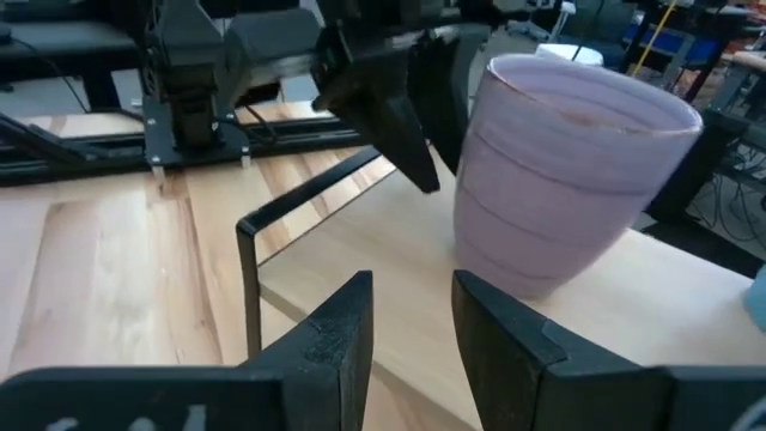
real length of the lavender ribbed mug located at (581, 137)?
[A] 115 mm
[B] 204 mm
A

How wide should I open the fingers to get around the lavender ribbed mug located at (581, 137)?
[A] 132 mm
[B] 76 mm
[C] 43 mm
B

